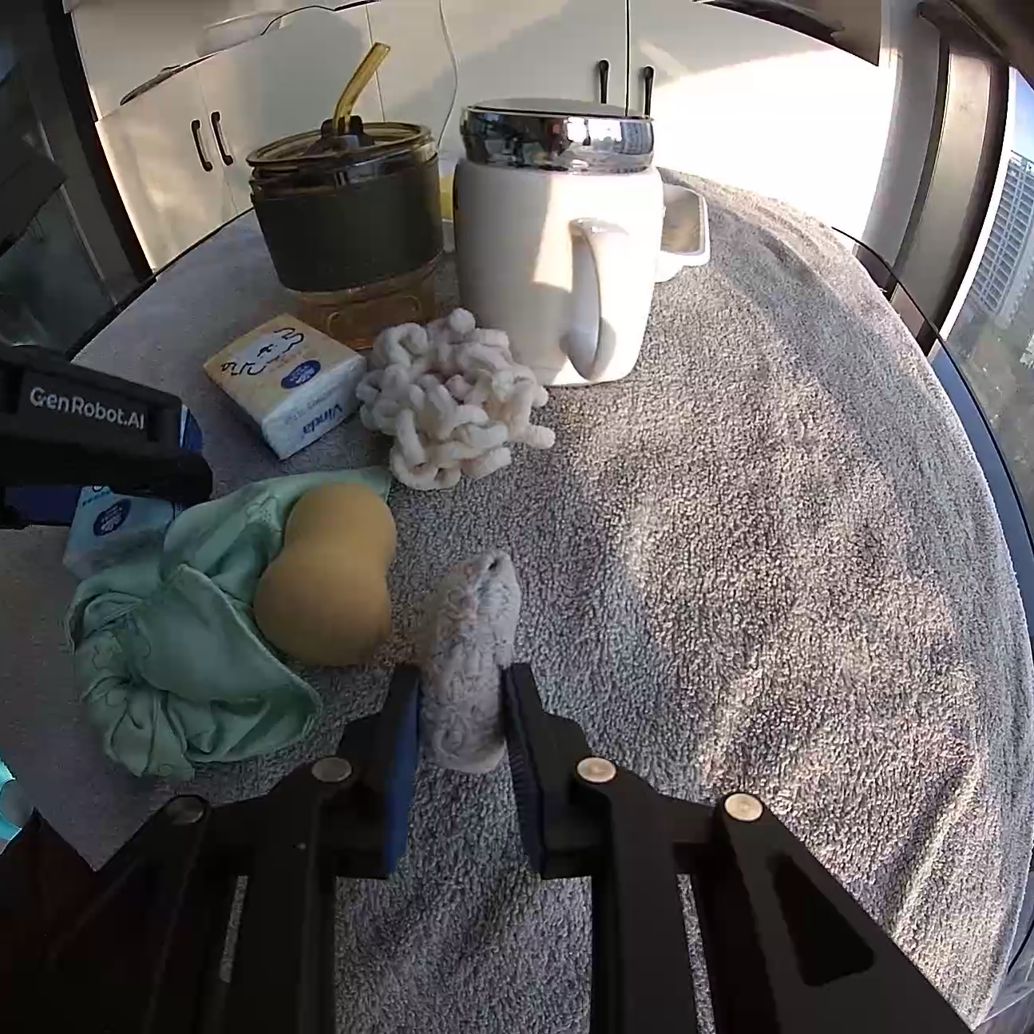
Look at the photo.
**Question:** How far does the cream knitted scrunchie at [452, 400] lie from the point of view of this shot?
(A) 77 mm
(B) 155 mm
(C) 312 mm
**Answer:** B

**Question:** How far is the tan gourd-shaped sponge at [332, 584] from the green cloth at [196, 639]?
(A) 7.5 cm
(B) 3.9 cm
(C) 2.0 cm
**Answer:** B

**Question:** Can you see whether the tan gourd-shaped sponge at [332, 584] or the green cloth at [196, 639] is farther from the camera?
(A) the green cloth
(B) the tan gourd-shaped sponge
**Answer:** B

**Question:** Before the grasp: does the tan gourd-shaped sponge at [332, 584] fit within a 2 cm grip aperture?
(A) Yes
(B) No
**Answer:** B

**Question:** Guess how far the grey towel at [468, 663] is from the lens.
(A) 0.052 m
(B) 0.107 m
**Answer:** B

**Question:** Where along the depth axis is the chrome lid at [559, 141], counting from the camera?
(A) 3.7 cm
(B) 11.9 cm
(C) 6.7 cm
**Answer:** B

